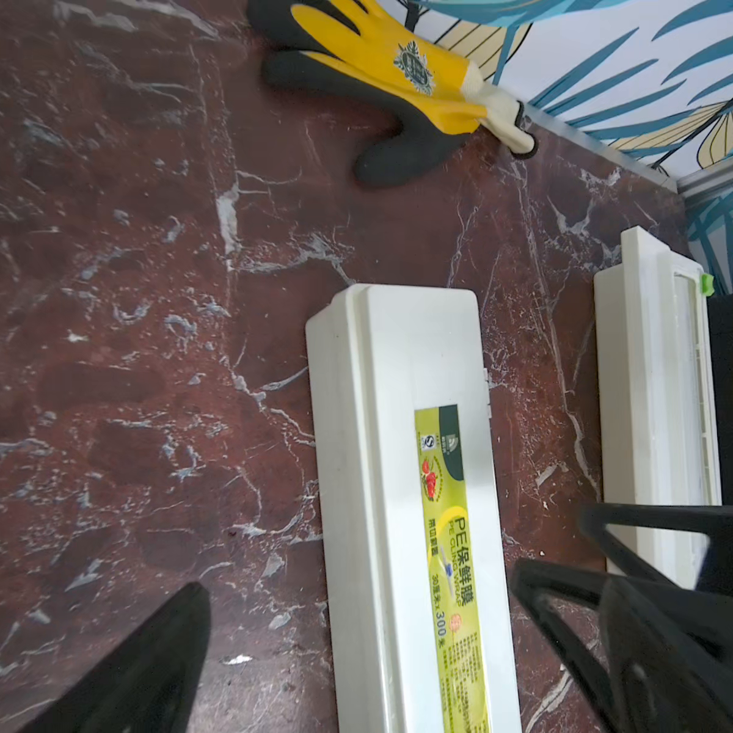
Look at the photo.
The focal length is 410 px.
The yellow label at (438, 436) within 90 millimeters of the fingers' ends? Yes or no?
No
